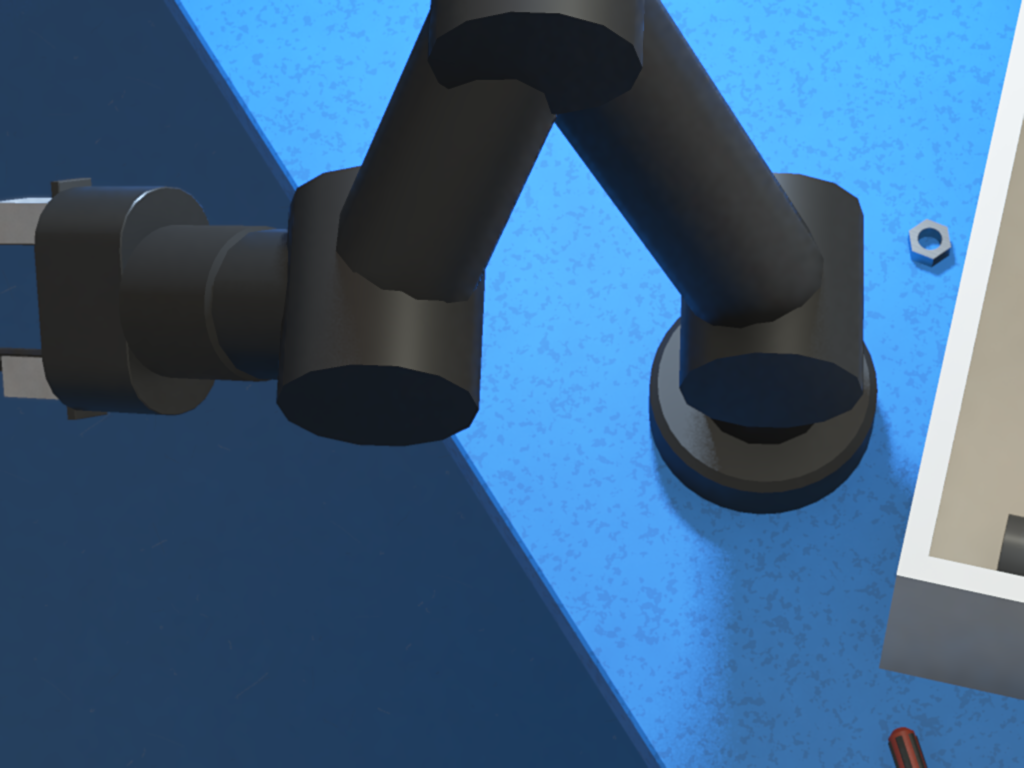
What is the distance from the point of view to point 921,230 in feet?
6.759

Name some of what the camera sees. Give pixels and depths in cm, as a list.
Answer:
- nut (932, 232): 206.5 cm

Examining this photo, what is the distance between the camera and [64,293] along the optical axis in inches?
72.01

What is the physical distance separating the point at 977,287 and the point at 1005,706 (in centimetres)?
20.2

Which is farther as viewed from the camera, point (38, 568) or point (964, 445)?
point (38, 568)

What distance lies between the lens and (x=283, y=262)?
173.9cm

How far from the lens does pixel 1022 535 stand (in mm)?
1960

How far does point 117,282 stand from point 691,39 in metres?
0.429

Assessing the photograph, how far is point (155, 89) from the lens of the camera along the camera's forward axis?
3.040m

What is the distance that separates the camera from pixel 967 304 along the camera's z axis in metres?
1.921

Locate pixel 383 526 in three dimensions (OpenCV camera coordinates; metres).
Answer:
(-0.089, 0.099, 2.895)

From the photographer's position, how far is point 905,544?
1.873m

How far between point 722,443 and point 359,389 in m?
0.328

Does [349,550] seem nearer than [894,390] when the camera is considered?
No

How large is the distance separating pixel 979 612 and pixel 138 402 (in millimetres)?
392

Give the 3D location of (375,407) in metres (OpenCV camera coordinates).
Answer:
(-0.056, 0.010, 1.719)

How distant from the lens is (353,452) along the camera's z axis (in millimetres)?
2919

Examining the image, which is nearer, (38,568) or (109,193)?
(109,193)
